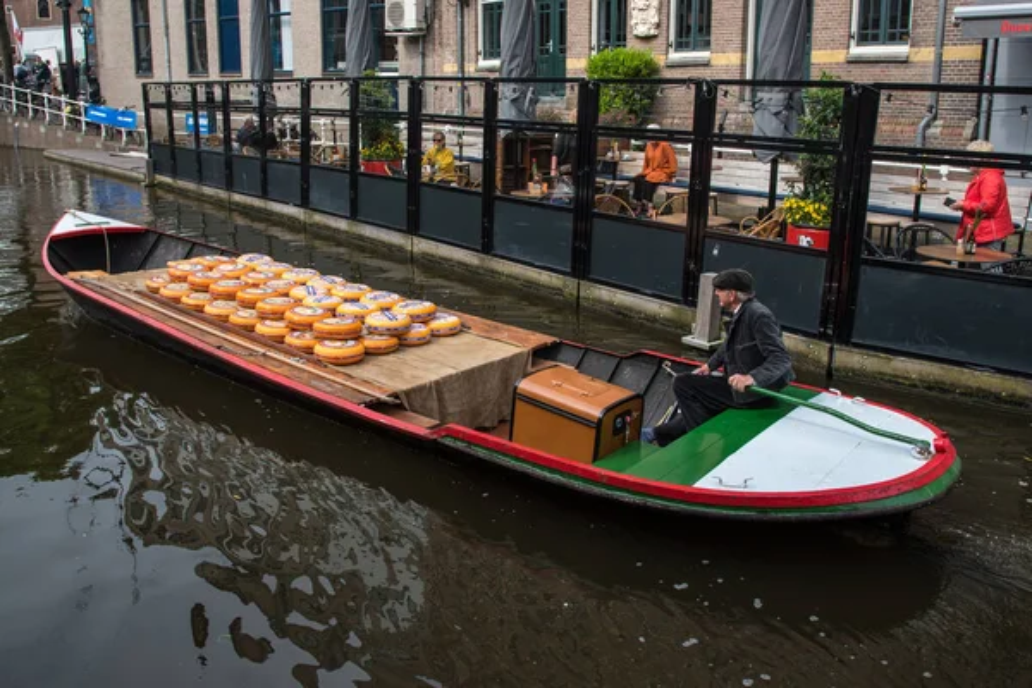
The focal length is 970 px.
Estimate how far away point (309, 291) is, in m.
10.023
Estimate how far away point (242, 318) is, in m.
9.668
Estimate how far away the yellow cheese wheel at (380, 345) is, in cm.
879.7
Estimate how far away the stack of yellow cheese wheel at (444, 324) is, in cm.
936.7
